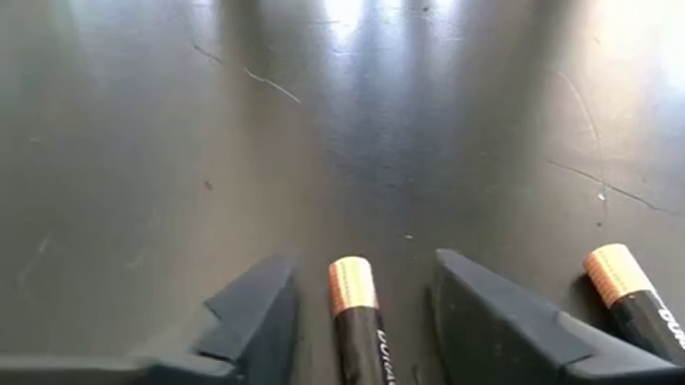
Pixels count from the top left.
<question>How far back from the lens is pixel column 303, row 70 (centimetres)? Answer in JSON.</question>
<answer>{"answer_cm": 14.8}</answer>
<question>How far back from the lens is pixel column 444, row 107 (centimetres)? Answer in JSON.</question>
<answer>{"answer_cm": 13.8}</answer>
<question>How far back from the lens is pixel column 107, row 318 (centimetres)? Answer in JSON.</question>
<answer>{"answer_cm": 9.0}</answer>
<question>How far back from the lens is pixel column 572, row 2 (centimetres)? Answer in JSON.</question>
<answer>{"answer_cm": 18.2}</answer>
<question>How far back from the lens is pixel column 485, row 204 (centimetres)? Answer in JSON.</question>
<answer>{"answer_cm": 11.5}</answer>
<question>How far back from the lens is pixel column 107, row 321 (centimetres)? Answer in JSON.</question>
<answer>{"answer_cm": 9.0}</answer>
